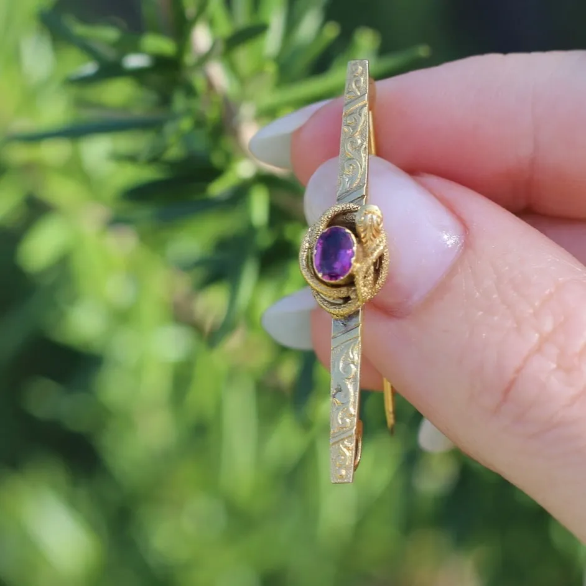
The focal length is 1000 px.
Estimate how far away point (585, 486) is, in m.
0.102
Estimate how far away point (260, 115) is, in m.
0.135
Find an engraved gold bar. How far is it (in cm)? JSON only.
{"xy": [348, 325], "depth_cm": 10.8}
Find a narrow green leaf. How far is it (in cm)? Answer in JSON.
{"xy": [93, 128], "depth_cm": 12.6}
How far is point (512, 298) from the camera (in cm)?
10.6
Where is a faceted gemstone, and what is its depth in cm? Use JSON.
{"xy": [334, 254], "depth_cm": 10.6}
